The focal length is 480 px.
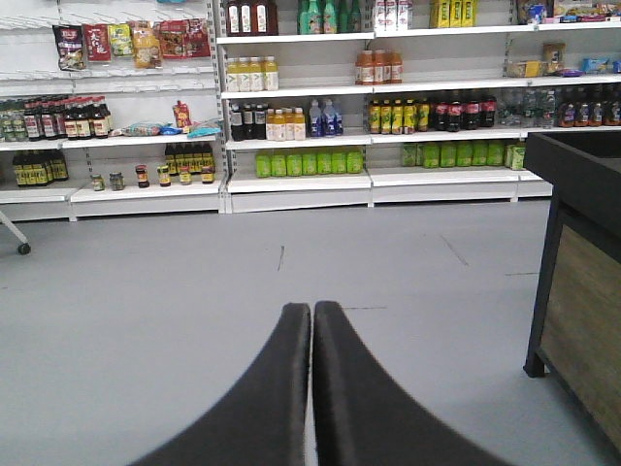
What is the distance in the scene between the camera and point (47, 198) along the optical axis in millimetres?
2917

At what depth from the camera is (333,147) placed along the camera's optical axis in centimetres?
306.4

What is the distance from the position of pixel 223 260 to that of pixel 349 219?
819mm

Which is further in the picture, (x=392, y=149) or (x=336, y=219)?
(x=392, y=149)

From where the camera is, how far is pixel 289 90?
9.231 ft

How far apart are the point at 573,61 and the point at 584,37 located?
0.149m

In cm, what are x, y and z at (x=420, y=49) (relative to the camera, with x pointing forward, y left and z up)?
(300.7, -70.4, 104.8)

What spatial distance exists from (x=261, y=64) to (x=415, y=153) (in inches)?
44.74

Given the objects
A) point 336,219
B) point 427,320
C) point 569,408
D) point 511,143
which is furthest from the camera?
point 511,143

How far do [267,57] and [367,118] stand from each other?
76.5cm

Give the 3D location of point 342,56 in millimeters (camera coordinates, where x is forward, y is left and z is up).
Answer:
(3024, -216, 1013)

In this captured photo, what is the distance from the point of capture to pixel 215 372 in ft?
5.192

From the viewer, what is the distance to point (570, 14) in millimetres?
2832

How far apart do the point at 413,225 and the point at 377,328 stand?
3.377 feet

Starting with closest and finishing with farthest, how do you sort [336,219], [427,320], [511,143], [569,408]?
1. [569,408]
2. [427,320]
3. [336,219]
4. [511,143]

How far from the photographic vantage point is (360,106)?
314.6 centimetres

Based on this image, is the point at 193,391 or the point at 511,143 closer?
the point at 193,391

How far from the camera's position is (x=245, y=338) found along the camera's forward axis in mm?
1750

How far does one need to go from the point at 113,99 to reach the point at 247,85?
944mm

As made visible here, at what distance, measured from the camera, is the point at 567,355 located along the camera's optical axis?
1296mm

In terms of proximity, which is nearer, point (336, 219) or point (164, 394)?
point (164, 394)

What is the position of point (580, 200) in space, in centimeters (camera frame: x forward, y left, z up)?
(108.4, -61.2, 3.9)

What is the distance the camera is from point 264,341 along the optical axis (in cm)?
173.3
